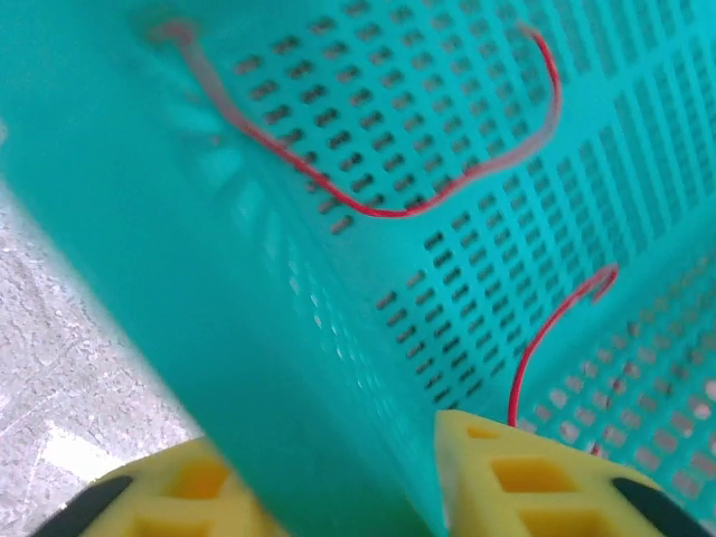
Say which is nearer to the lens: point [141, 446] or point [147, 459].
Point [147, 459].
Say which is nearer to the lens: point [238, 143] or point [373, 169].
Point [238, 143].
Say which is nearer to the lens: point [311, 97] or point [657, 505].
Point [657, 505].
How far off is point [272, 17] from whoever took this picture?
Roughly 13.7 cm.
